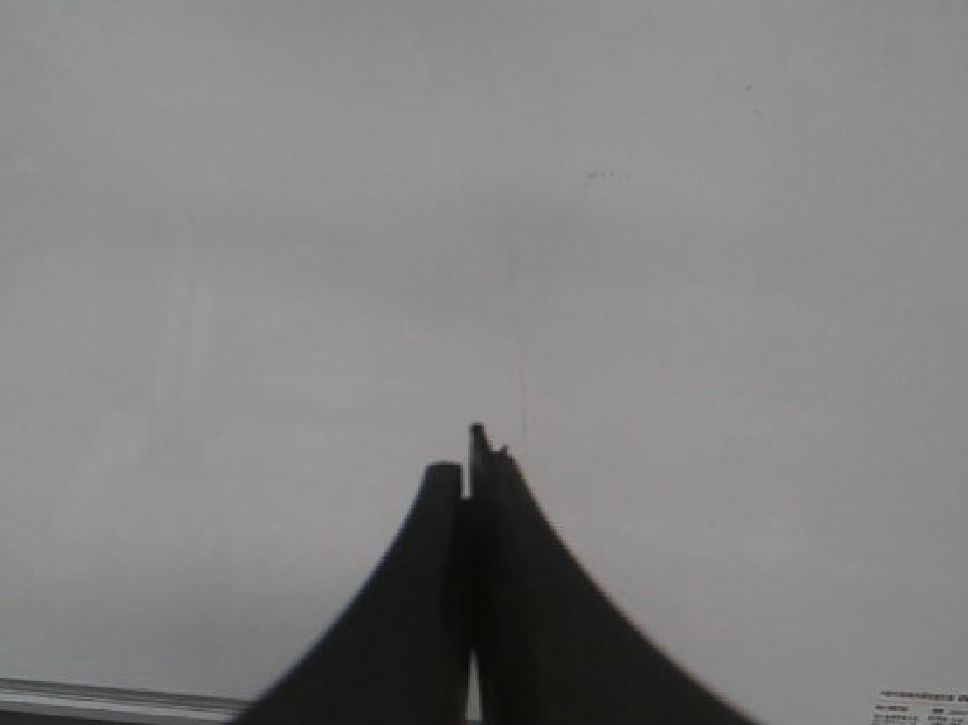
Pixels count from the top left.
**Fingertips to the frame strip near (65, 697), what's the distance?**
Estimated at 34.8 centimeters.

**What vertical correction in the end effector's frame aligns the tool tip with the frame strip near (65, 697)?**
Go 22.8 centimeters down.

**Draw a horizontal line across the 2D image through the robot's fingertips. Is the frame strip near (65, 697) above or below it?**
In the 2D image, the frame strip near (65, 697) is below the robot's fingertips.

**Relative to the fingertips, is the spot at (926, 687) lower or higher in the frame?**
In the frame, the spot at (926, 687) appears lower than the fingertips.

